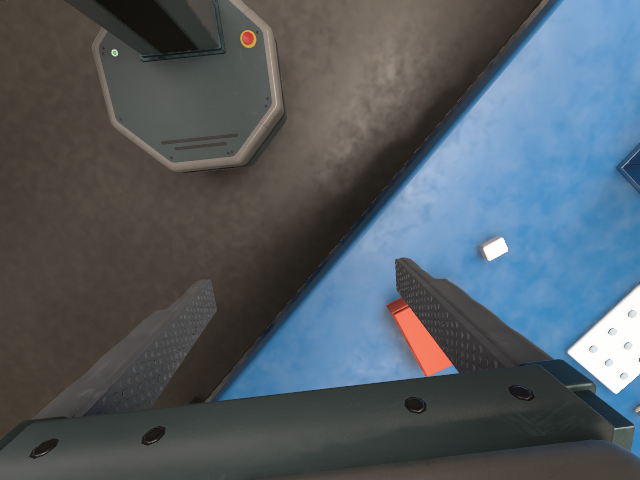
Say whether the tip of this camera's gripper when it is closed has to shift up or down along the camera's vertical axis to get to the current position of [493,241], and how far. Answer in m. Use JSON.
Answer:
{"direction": "up", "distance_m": 0.029}

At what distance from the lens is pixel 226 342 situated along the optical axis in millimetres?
1384

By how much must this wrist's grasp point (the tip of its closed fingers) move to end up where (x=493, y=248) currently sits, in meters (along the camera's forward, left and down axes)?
(0.307, -0.317, -0.017)

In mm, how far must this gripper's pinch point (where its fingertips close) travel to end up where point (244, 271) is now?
1156

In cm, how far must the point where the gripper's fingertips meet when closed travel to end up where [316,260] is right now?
110.4

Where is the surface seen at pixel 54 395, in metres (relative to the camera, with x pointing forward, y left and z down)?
(1.418, 1.300, 0.762)

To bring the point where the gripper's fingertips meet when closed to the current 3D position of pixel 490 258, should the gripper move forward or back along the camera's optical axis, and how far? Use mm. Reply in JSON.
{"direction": "forward", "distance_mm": 311}

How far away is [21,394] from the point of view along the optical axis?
1411 mm

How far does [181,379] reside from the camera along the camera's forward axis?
1.421m

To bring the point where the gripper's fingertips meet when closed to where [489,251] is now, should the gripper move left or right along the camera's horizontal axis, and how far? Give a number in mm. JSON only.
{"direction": "right", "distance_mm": 311}

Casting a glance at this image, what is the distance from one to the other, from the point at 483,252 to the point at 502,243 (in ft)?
0.112

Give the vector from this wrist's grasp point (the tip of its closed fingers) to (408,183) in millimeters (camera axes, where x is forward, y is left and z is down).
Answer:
(295, -163, -129)

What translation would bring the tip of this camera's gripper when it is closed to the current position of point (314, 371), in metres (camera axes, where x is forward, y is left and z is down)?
(0.371, 0.001, 0.230)

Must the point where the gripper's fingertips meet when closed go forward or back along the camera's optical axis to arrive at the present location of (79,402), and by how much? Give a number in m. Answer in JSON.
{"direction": "back", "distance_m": 0.114}

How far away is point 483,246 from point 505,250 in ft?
0.127

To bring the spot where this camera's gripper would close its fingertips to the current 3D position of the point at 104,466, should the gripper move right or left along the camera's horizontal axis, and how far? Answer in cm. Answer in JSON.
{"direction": "left", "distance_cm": 3.3}

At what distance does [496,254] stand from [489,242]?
0.080 ft

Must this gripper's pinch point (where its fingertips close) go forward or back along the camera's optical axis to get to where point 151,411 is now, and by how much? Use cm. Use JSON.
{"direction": "back", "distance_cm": 13.4}

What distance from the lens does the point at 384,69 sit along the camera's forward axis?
1.142m

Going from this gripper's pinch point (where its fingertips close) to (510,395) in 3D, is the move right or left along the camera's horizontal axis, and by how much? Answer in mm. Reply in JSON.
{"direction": "right", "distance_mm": 53}
